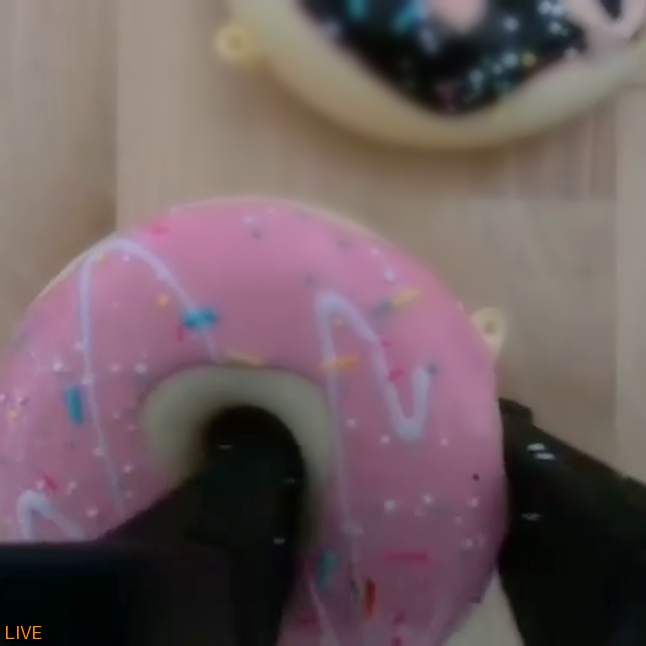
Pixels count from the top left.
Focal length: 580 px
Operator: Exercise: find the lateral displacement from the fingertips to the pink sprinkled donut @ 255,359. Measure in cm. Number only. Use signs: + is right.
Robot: -2.0
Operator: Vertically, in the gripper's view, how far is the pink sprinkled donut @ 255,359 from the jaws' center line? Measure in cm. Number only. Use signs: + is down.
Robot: -2.5
